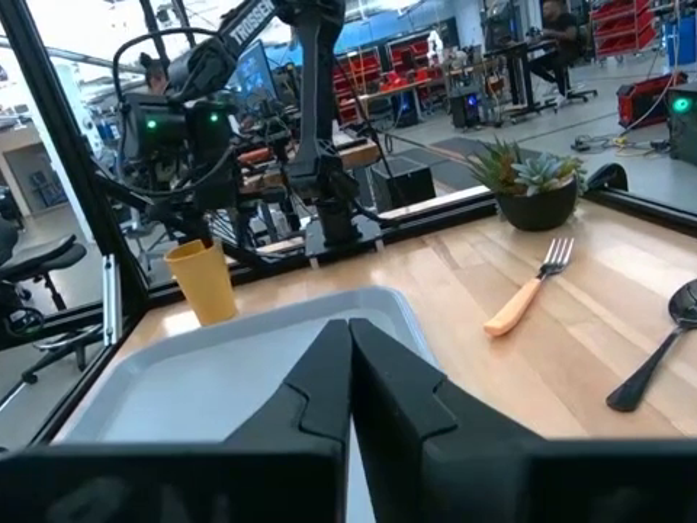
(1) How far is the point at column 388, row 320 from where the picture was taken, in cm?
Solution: 55.0 centimetres
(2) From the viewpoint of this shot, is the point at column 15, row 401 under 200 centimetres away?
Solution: No
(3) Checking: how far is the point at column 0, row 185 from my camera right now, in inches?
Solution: 176.5 inches
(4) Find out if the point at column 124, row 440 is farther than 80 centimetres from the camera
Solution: No
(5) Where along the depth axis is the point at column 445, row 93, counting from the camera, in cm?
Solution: 540.3 centimetres
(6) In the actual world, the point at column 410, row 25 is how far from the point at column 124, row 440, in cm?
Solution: 559.3 centimetres
